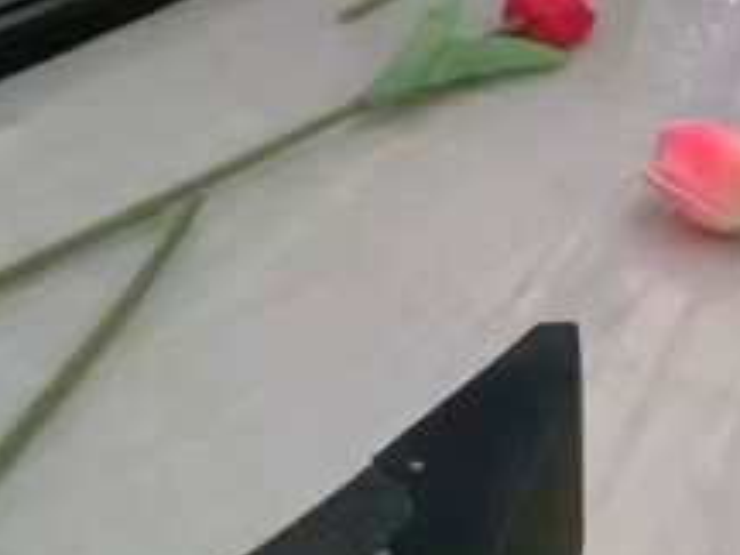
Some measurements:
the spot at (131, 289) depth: 326 millimetres
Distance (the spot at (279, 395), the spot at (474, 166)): 129 millimetres
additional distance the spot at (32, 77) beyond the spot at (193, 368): 108 millimetres
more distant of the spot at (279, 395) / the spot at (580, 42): the spot at (580, 42)
